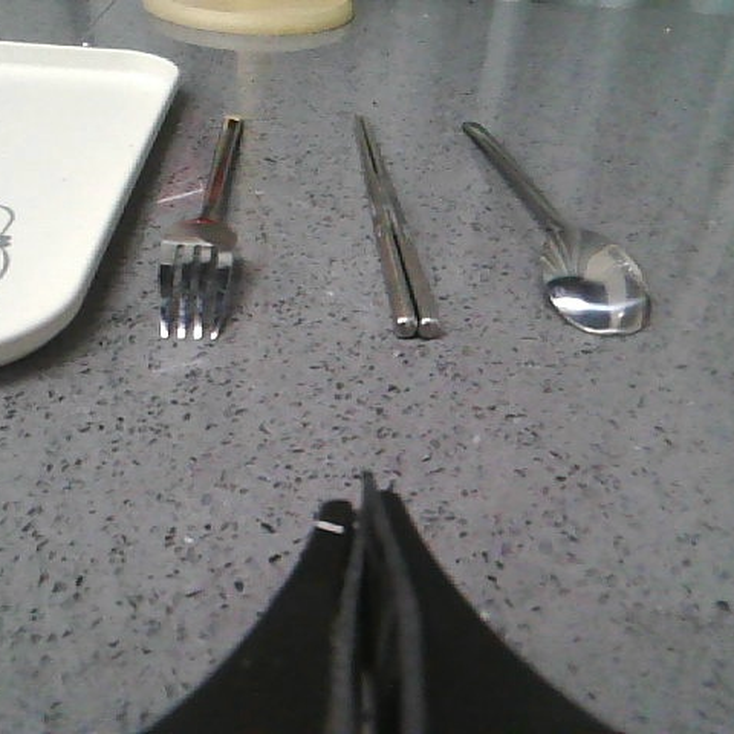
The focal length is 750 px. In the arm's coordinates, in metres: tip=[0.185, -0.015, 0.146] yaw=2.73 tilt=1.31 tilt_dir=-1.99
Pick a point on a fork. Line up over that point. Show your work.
Fork: pixel (198, 245)
Going straight down, the gripper lands at: (365, 699)
Offset right in the picture ≈ -0.053 m
Offset up in the picture ≈ 0.138 m
Picture right, in the arm's axes = (cos(yaw), sin(yaw)) = (cos(2.73), sin(2.73)) = (-0.916, 0.400)
Picture up, in the arm's axes = (-sin(yaw), cos(yaw)) = (-0.400, -0.916)
Move = offset right · picture right + offset up · picture up = -0.053 · (-0.916, 0.400) + 0.138 · (-0.400, -0.916) = (-0.007, -0.148) m
Goal = tip + move = (0.185, -0.015) + (-0.007, -0.148) = (0.178, -0.163) m
Length of the move = √((-0.007)² + (-0.148)²) = 0.148 m
Lined up to begin with (within 0.02 m)? 0.148 ≥ 0.02, so no
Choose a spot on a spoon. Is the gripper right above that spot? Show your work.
Spoon: pixel (595, 289)
Going straight down, the gripper lands at: (365, 699)
Offset right in the picture ≈ 0.077 m
Offset up in the picture ≈ 0.137 m
Picture right, in the arm's axes = (cos(yaw), sin(yaw)) = (cos(2.73), sin(2.73)) = (-0.916, 0.400)
Picture up, in the arm's axes = (-sin(yaw), cos(yaw)) = (-0.400, -0.916)
Move = offset right · picture right + offset up · picture up = 0.077 · (-0.916, 0.400) + 0.137 · (-0.400, -0.916) = (-0.125, -0.095) m
Goal = tip + move = (0.185, -0.015) + (-0.125, -0.095) = (0.060, -0.110) m
Length of the move = √((-0.125)² + (-0.095)²) = 0.157 m
Lined up (within 0.02 m)? 0.157 ≥ 0.02, so no
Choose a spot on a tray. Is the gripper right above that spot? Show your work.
Tray: pixel (8, 149)
Going straight down, the gripper lands at: (365, 699)
Offset right in the picture ≈ -0.148 m
Offset up in the picture ≈ 0.232 m
Picture right, in the arm's axes = (cos(yaw), sin(yaw)) = (cos(2.73), sin(2.73)) = (-0.916, 0.400)
Picture up, in the arm's axes = (-sin(yaw), cos(yaw)) = (-0.400, -0.916)
Move = offset right · picture right + offset up · picture up = -0.148 · (-0.916, 0.400) + 0.232 · (-0.400, -0.916) = (0.043, -0.272) m
Goal = tip + move = (0.185, -0.015) + (0.043, -0.272) = (0.228, -0.287) m
Length of the move = √(0.043² + (-0.272)²) = 0.275 m
Lined up (within 0.02 m)? 0.275 ≥ 0.02, so no
